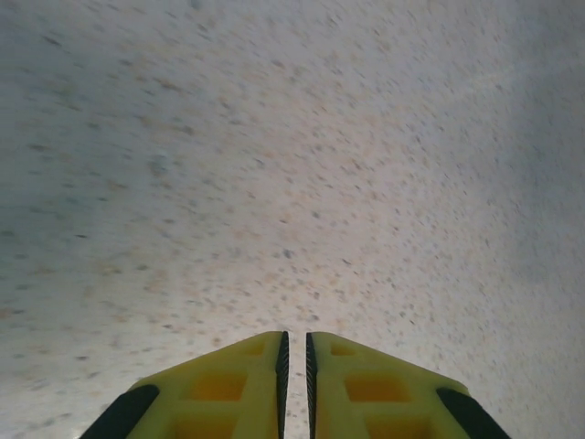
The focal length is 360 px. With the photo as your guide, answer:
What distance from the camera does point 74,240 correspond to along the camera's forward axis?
0.13 m

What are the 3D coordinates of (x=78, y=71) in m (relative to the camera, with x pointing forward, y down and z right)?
(0.127, -0.053, -0.077)

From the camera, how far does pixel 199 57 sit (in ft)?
0.50

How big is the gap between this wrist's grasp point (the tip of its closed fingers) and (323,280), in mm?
98

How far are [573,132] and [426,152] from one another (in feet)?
0.87

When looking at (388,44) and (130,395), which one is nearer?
(130,395)

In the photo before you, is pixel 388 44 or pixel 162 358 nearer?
pixel 162 358

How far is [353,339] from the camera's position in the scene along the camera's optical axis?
202 mm

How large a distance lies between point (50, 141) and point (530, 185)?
367mm

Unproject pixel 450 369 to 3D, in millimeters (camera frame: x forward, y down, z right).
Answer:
(255, 109, 114)

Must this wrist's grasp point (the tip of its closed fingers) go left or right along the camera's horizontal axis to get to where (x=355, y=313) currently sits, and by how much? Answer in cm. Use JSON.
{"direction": "right", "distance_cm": 3.4}

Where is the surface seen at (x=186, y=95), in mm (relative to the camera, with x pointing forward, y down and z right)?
(149, -52, -44)

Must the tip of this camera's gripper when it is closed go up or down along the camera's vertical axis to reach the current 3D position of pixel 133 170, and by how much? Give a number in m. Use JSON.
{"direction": "up", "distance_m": 0.053}

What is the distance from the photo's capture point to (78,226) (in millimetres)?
127

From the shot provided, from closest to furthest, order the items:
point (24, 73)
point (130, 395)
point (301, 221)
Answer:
point (130, 395), point (24, 73), point (301, 221)

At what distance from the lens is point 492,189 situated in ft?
0.94

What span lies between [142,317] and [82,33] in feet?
0.35

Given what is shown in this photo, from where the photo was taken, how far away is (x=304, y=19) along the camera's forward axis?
0.598 ft

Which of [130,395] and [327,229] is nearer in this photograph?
[130,395]

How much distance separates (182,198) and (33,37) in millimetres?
73

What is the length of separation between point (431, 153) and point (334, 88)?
0.09m

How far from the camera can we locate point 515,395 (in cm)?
31.1

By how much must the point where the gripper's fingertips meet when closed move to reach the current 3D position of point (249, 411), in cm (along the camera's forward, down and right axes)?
(-3.6, -0.3, -0.8)

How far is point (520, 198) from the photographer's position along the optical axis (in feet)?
1.03

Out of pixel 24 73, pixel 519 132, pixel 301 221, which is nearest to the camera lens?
pixel 24 73

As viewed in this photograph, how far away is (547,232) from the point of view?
1.133 feet
